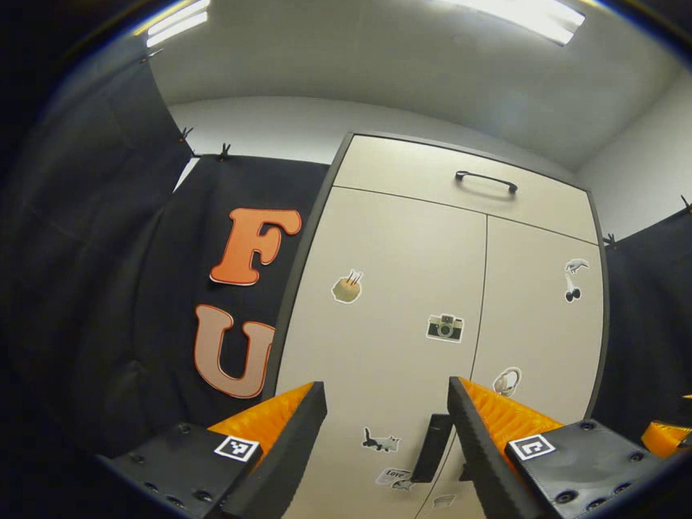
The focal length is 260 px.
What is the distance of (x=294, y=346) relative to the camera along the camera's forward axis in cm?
31.7

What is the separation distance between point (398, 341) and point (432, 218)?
210mm

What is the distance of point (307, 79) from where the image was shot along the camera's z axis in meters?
1.661

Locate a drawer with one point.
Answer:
(466, 184)

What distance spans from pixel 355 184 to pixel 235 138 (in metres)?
1.839

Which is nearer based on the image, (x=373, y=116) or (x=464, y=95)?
(x=464, y=95)

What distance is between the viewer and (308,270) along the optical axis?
35.7cm

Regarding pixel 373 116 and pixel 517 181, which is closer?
pixel 517 181

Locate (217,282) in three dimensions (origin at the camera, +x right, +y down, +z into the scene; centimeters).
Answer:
(-44.0, 8.3, 80.1)

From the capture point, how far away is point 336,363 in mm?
305

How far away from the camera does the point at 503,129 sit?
157.4 cm

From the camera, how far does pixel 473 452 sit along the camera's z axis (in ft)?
0.219

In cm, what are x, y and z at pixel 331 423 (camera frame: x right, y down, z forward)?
(-2.9, 24.2, 27.5)

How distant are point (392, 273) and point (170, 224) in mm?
885

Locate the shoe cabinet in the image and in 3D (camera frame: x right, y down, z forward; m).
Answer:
[434, 333], at (0.111, 0.109, 0.305)

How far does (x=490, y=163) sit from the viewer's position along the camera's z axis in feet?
1.334

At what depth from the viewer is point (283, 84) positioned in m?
1.752

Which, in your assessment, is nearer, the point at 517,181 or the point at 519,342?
the point at 519,342

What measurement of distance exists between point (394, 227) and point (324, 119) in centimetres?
183.1
